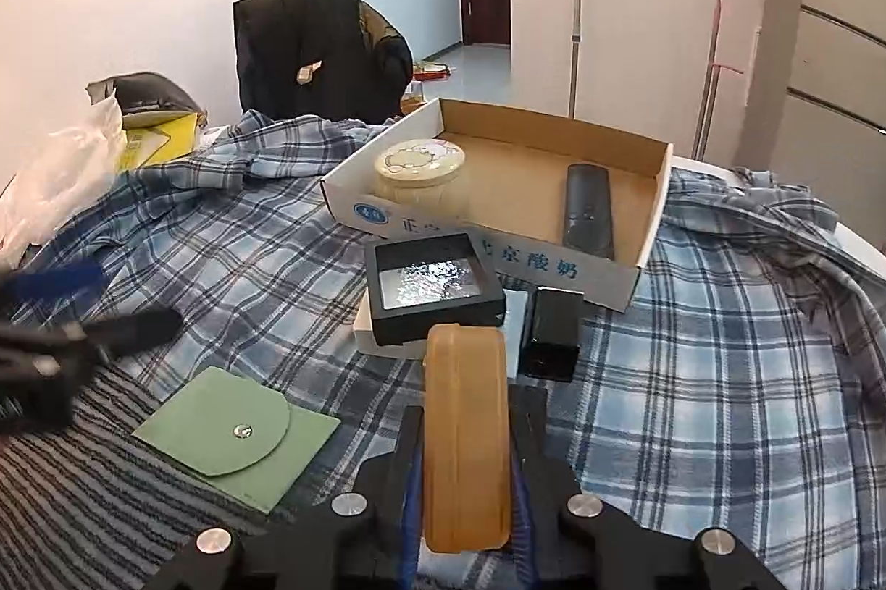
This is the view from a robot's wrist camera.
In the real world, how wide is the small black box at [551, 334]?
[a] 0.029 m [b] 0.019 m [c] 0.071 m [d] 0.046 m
a
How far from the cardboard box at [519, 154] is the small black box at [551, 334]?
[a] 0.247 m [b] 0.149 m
a
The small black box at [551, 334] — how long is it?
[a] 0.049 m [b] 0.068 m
a
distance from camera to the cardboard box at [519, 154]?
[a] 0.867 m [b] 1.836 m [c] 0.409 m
c
